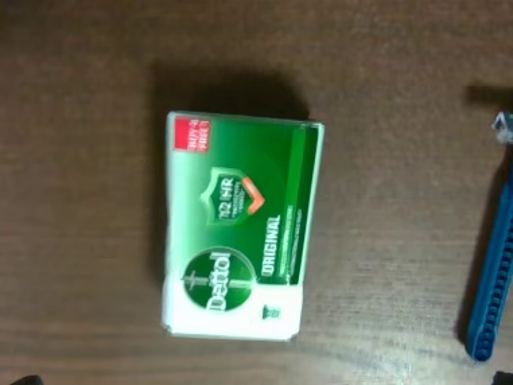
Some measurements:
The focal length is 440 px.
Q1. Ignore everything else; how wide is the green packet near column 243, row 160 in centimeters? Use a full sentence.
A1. The width across the green packet near column 243, row 160 works out to 5.3 cm.

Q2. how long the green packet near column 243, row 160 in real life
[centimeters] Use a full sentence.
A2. In the real world, the longest dimension of the green packet near column 243, row 160 is about 8.7 cm.

